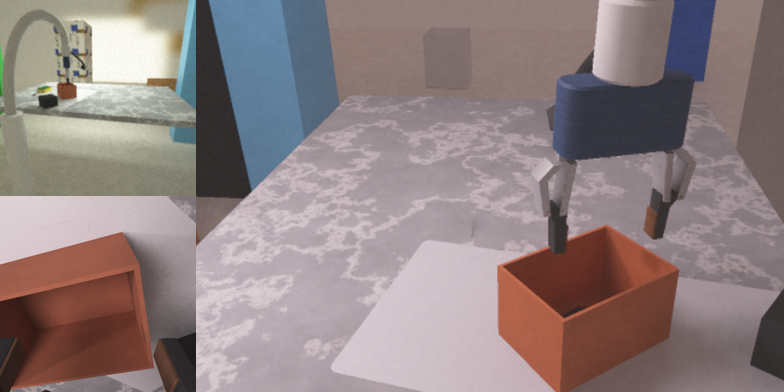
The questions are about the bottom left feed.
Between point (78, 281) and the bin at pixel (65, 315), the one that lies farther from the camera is the bin at pixel (65, 315).
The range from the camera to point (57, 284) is 10.8 cm.
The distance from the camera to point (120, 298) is 20.8 cm.
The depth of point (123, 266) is 10.3 cm.
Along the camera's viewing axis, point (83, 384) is 30.6 cm out.
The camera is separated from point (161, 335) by 24.4 cm.
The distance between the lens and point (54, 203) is 15.8 cm.
